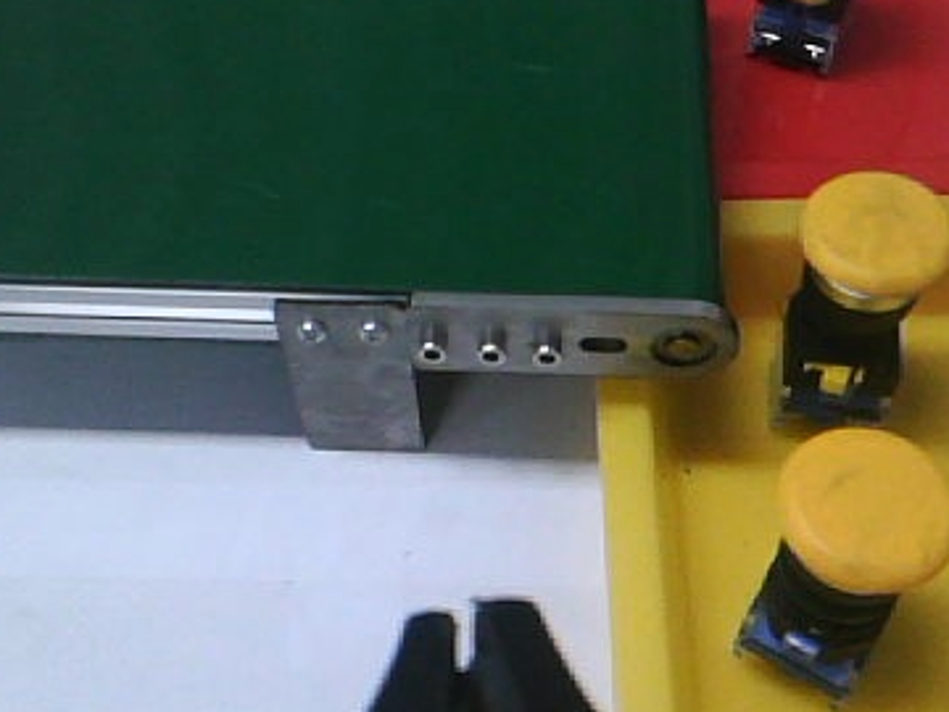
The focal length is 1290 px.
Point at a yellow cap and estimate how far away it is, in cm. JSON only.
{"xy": [871, 515], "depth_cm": 27.1}
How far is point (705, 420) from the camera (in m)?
0.373
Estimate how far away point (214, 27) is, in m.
0.371
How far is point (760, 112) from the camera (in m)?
0.445
